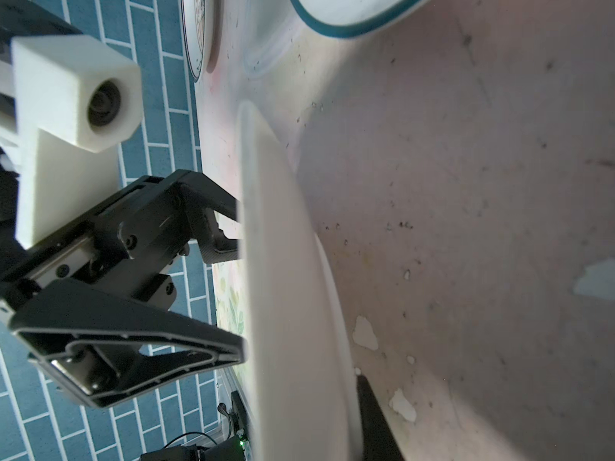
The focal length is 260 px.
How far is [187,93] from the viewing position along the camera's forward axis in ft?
1.78

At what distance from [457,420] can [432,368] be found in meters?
0.02

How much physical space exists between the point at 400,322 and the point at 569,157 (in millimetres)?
80

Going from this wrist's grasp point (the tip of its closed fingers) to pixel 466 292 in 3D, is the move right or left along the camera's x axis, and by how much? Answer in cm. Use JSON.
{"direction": "right", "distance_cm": 4.7}

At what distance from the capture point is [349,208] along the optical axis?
0.14 metres

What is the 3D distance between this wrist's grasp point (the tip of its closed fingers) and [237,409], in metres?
0.42

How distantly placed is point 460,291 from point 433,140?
0.168ft

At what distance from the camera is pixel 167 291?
0.17 meters

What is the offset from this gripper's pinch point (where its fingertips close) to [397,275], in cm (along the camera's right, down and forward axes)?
(3.2, -3.4, 1.8)

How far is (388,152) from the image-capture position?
4.31 inches

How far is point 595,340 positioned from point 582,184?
1.42 inches

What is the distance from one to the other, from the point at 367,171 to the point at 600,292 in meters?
0.09

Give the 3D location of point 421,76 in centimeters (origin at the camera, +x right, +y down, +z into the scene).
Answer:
(4.2, -5.2, 9.3)

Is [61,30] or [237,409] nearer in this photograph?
[61,30]

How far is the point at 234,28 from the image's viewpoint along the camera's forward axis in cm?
26.2

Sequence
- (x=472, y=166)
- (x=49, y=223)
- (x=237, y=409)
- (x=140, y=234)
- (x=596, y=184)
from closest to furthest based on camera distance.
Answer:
(x=596, y=184)
(x=472, y=166)
(x=49, y=223)
(x=140, y=234)
(x=237, y=409)

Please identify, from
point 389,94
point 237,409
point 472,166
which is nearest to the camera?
point 472,166

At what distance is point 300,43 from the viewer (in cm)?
16.1

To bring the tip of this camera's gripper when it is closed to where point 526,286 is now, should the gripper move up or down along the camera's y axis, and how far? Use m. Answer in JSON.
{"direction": "up", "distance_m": 0.038}

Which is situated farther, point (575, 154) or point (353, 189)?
point (353, 189)

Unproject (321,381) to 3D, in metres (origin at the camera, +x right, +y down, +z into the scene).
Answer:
(0.005, 0.045, 0.081)

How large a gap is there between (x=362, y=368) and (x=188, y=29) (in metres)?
0.47

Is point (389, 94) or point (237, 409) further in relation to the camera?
point (237, 409)

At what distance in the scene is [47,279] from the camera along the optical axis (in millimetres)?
121

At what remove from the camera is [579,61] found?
0.186 feet

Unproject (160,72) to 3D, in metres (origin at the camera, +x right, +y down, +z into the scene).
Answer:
(-0.271, -0.275, 0.517)

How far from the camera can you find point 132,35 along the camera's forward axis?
1.611ft
